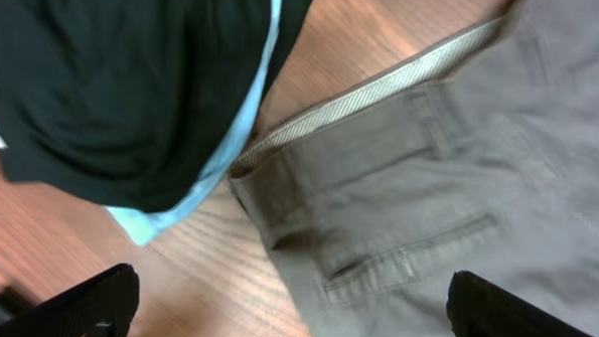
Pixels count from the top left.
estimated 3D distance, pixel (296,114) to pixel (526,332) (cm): 18.3
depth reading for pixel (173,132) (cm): 20.6
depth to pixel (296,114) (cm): 22.8
